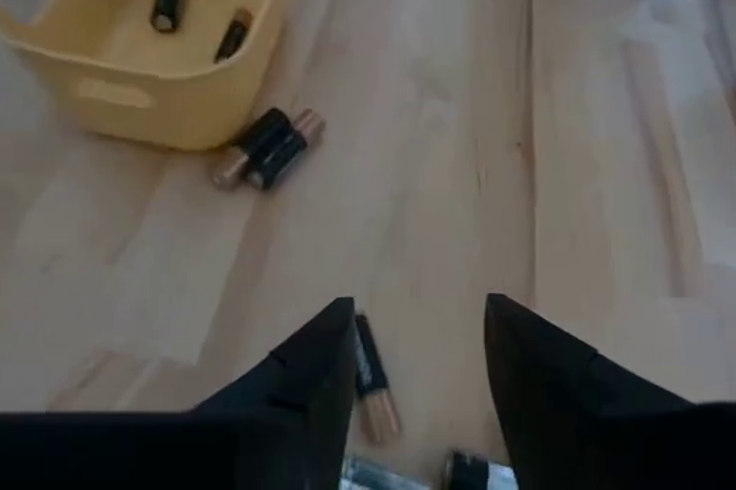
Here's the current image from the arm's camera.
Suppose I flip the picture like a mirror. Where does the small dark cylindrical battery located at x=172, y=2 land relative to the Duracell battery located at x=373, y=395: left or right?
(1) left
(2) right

(2)

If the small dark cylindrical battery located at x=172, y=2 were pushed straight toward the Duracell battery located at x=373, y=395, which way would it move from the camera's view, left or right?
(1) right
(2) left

(1)

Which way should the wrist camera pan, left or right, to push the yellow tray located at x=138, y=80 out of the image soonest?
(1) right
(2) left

(1)

